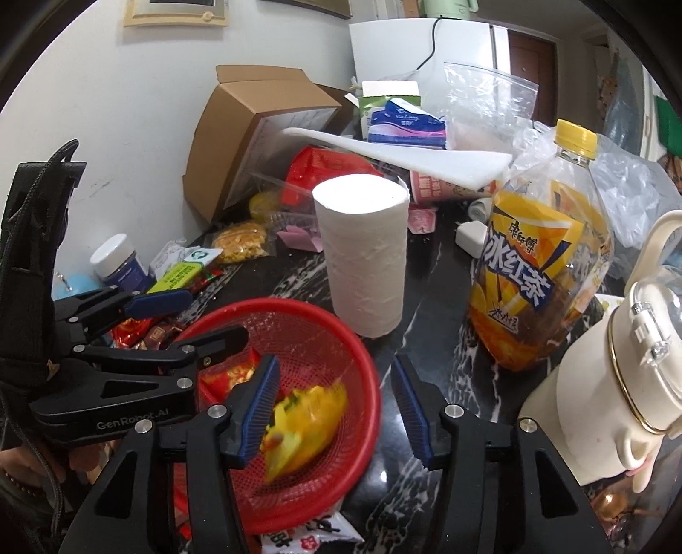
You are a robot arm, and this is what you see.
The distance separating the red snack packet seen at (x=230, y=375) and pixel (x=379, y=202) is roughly 0.171 meters.
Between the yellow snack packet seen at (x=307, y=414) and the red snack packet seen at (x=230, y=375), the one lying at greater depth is the red snack packet.
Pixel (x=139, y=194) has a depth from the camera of 0.325 meters.
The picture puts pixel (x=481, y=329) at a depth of 0.207 meters.
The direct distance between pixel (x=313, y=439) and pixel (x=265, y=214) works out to 0.328 meters.
